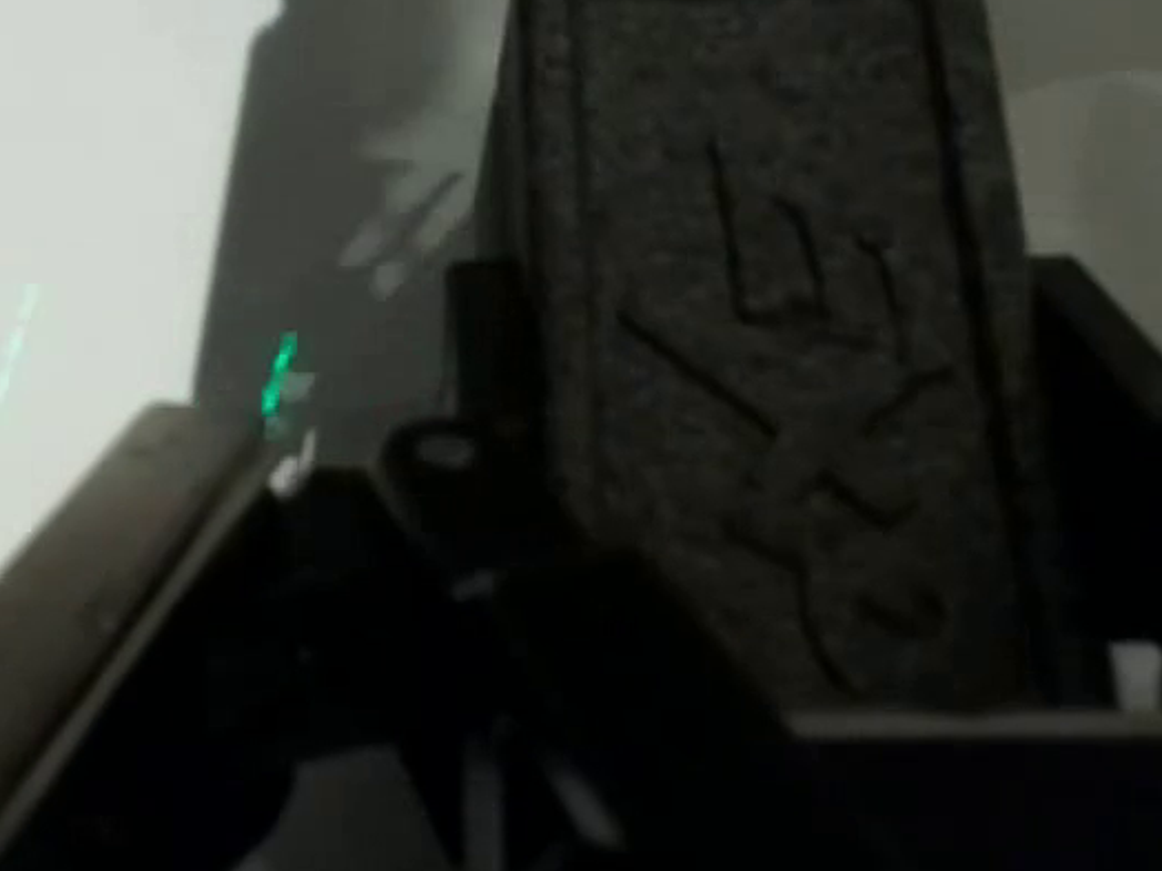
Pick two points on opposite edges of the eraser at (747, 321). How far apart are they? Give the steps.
True size ~ 4.4 cm
Endpoints: (537, 330), (1024, 311)
Size in the image = sqrt((1024 - 537)**2 + (330 - 311)**2) = 487 px
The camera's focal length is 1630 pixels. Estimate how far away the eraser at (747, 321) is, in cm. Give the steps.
Distance from the camera = focal length * true size / size in the image = 1630 * 4.4 / 487 = 14.7 cm
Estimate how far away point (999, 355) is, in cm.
14.5
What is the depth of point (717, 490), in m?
0.14
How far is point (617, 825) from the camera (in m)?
0.08
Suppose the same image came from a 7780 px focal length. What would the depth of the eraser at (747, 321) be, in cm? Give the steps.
Distance from the camera = focal length * true size / size in the image = 7780 * 4.4 / 487 = 70.3 cm
